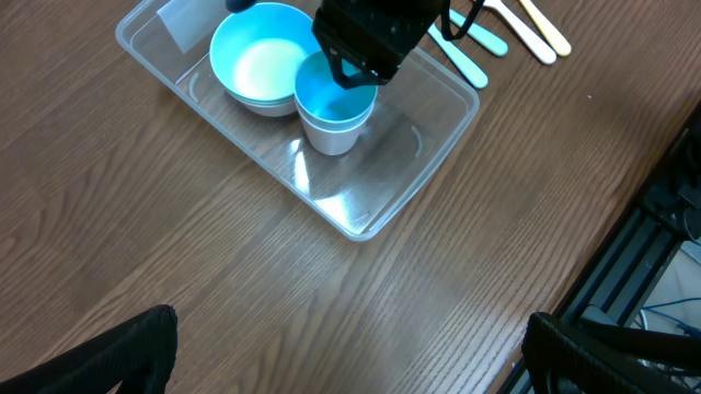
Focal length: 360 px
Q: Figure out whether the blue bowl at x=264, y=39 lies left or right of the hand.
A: left
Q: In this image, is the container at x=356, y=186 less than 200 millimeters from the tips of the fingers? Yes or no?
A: No
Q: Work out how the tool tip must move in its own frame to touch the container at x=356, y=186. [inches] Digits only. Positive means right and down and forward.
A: (0.2, 3.8, 11.9)
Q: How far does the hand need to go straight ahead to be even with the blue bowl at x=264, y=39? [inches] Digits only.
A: 15.4
